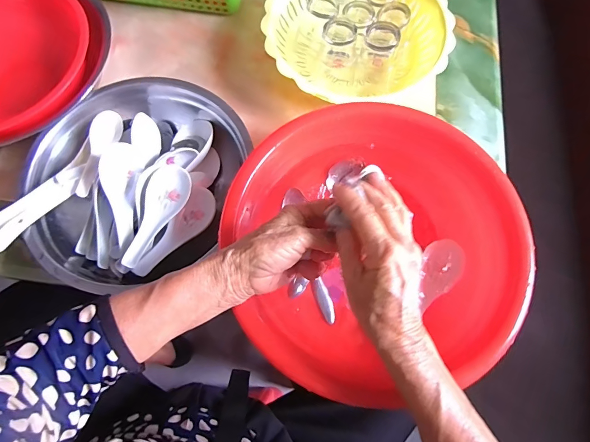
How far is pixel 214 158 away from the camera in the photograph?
0.457 metres

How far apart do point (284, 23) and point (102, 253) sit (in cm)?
39.4

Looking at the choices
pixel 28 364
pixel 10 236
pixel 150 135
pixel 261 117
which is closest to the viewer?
pixel 28 364

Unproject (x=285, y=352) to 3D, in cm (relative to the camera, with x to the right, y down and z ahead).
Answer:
(-0.9, 12.2, 32.3)

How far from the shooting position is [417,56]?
499 mm

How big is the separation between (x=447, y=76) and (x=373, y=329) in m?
0.415

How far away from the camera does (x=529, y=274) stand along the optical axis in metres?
0.335

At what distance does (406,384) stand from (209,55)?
514mm

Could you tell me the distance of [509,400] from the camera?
89.3 cm

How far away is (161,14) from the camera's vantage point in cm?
56.5

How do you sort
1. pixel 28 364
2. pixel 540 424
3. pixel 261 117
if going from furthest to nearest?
pixel 540 424
pixel 261 117
pixel 28 364

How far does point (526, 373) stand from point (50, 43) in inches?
47.77

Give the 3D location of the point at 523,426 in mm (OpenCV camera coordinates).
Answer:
(560, 504, 850)

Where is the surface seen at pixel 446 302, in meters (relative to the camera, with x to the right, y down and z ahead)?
(0.172, 0.093, 0.394)

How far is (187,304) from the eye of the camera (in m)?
0.293

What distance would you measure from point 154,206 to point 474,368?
0.368 m

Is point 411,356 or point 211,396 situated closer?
point 411,356

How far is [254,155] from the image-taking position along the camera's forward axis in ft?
1.231

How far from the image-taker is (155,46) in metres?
0.540

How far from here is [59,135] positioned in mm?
424

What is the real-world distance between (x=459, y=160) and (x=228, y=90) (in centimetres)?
32.6

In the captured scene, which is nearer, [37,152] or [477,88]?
[37,152]
